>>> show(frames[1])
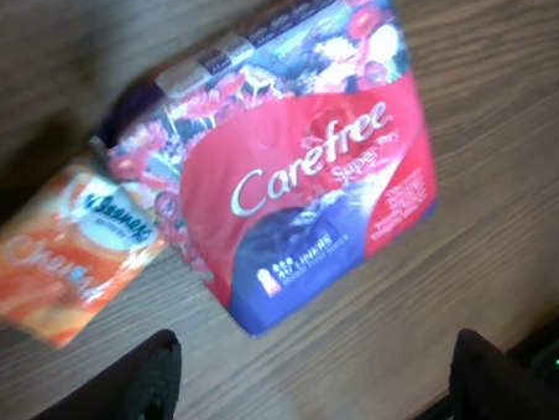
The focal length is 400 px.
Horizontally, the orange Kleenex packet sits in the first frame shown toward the left.
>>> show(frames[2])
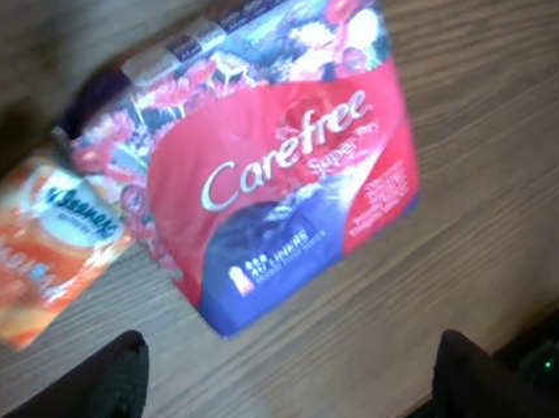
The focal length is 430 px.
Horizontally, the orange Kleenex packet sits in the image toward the left.
